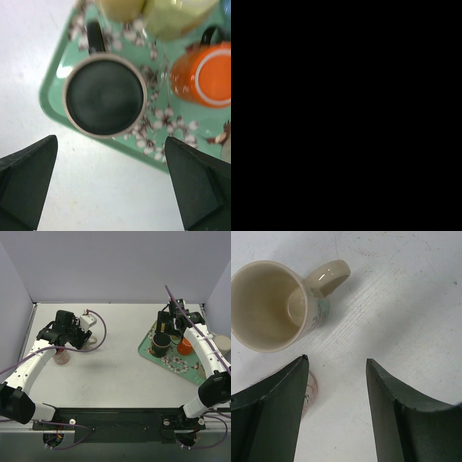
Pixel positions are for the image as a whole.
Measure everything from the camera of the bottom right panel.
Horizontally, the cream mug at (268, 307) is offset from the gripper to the left.
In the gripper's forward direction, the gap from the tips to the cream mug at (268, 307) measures 12.7 cm.
